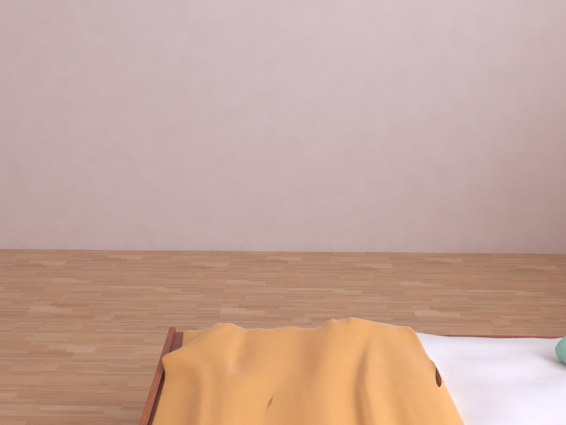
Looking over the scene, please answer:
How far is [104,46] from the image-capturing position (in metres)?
3.85

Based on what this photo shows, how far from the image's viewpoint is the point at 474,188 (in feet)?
13.3

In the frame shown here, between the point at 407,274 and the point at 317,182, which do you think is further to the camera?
the point at 317,182

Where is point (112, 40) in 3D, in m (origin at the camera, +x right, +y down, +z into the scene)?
(-0.83, -0.84, 3.84)

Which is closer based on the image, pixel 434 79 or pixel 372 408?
pixel 372 408

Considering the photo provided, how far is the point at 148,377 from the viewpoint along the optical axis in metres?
2.68

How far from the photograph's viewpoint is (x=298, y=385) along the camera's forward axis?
1.93m

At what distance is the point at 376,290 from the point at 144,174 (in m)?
1.34

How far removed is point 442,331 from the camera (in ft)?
10.2

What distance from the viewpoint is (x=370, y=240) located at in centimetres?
412

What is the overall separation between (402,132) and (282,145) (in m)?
0.61

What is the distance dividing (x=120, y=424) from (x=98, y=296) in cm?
115

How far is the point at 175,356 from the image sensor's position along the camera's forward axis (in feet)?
6.83

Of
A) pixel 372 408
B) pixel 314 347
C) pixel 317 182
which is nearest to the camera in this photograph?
pixel 372 408

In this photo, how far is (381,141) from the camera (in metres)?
3.99

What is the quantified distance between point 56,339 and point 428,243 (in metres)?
2.02

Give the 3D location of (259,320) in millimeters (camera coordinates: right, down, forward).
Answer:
(-98, 443, 3193)

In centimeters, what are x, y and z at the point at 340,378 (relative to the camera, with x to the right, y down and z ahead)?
(14, 41, 196)

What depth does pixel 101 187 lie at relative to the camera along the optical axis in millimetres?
4023

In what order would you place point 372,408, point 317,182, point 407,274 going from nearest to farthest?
point 372,408, point 407,274, point 317,182

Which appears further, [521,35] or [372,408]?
[521,35]

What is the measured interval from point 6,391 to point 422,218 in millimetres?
2315

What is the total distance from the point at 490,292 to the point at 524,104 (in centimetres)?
101
